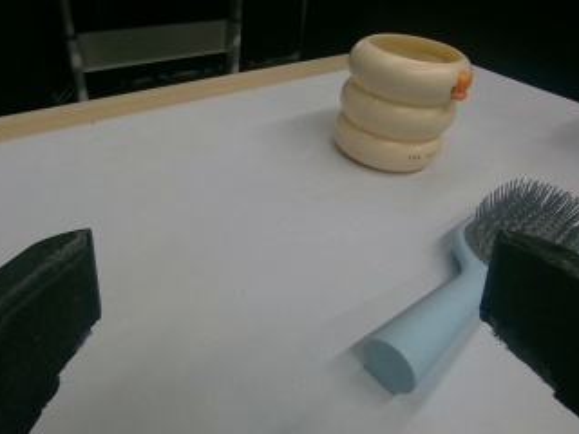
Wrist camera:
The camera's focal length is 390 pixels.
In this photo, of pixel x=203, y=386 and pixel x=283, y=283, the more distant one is pixel x=283, y=283.
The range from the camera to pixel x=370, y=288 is 10.3 inches.
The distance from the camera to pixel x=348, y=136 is 14.4 inches.
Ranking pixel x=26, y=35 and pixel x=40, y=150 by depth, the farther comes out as pixel x=26, y=35.
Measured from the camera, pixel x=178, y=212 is 11.4 inches away.
